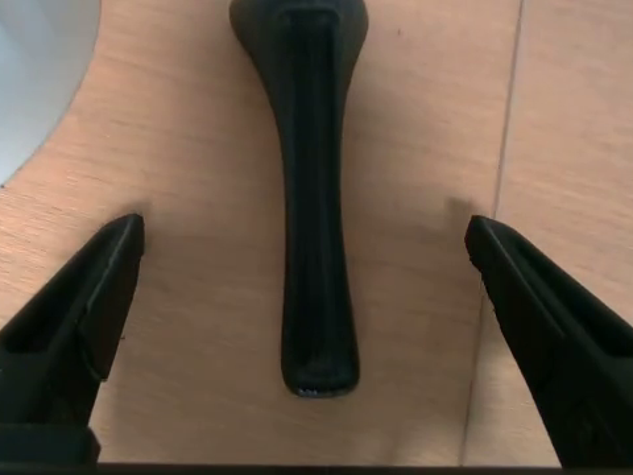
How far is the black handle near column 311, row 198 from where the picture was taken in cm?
~13.4 cm
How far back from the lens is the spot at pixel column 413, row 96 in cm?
~15.3 cm
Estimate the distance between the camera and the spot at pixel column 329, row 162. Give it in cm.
~13.7 cm
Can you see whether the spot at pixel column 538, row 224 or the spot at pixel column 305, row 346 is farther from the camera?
the spot at pixel column 538, row 224
